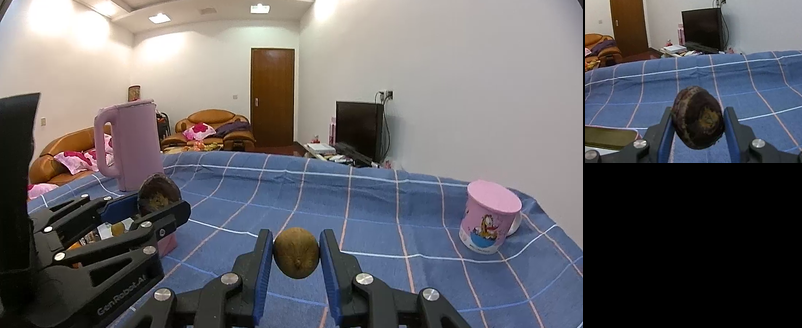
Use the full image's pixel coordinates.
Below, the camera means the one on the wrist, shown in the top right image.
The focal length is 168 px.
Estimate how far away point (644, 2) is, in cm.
406.6
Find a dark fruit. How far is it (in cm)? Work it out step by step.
Location: (697, 121)
Edges: (689, 86), (705, 148)
Size in pixels = sqrt((705 - 689)^2 + (148 - 86)^2) = 64 px
Actual size ≈ 4.2 cm
Depth = focal length * actual size / size in pixels = 168 * 4.2 / 64 = 11.0 cm
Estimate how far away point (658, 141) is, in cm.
8.1
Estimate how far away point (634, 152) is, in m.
0.069
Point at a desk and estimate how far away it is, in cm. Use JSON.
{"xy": [759, 79], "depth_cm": 39.4}
